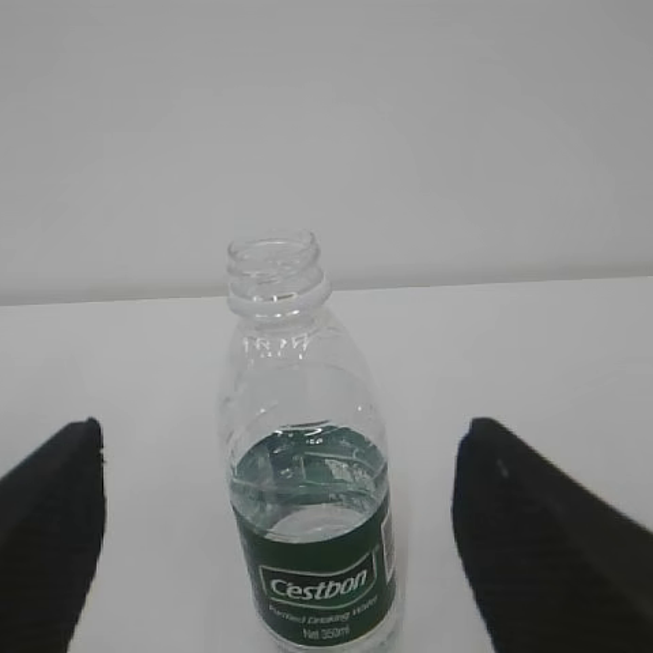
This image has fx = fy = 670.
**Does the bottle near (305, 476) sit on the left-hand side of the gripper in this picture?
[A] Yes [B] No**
[B]

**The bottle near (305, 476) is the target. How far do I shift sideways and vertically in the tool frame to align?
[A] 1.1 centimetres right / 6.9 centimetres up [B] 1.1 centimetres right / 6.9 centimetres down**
[B]

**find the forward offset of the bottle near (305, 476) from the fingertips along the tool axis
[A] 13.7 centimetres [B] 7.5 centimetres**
[B]

